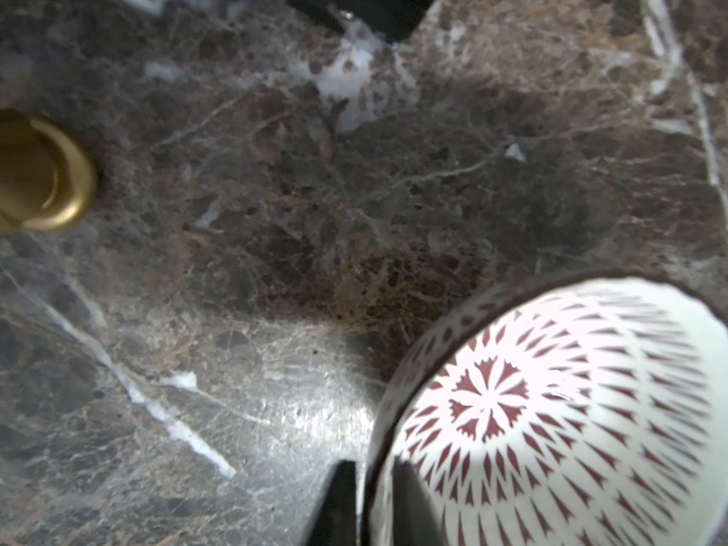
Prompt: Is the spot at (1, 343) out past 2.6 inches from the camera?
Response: yes

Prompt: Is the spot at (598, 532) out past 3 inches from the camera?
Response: yes

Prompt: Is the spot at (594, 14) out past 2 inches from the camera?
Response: yes

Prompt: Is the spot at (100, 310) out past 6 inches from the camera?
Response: no

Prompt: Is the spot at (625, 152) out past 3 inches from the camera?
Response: yes

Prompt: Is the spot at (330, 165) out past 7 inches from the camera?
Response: no

